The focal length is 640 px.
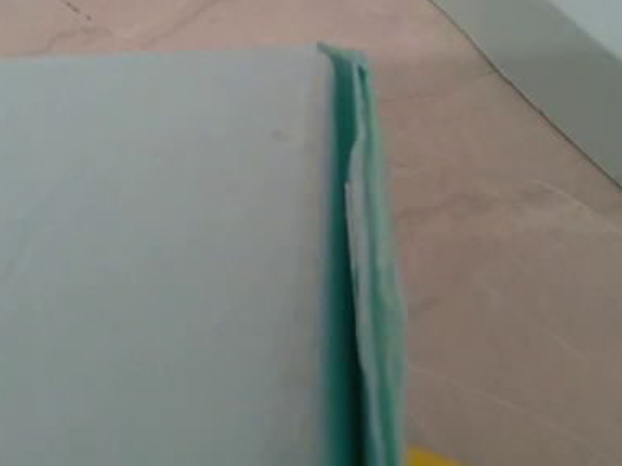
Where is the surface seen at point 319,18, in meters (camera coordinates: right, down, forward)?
(0.003, -0.074, 0.221)

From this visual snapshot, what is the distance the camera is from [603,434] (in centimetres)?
14.6

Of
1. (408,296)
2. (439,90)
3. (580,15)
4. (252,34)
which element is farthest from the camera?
(252,34)

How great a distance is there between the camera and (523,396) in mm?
154

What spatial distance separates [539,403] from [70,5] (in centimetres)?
22.7

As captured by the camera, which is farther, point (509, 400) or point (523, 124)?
point (523, 124)

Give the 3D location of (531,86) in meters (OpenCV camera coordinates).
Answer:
(0.064, -0.042, 0.181)

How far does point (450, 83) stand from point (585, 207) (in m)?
0.057

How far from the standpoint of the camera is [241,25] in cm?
22.9

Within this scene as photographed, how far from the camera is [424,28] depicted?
0.208 m

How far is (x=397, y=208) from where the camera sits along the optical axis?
0.601 feet

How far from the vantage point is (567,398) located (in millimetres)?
151

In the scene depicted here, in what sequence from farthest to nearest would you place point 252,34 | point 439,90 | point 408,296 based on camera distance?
point 252,34 → point 439,90 → point 408,296

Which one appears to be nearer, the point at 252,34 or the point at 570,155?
the point at 570,155

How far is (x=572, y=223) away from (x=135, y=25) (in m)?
0.172

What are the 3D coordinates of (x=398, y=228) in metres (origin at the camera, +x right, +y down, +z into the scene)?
(0.025, -0.001, 0.181)

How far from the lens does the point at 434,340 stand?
0.542ft

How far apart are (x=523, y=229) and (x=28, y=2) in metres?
0.217

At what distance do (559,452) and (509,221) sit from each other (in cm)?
6.1

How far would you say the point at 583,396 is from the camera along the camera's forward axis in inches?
5.91

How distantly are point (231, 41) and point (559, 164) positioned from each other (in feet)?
0.395

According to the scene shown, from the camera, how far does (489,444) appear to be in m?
0.151

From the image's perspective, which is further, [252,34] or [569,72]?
[252,34]
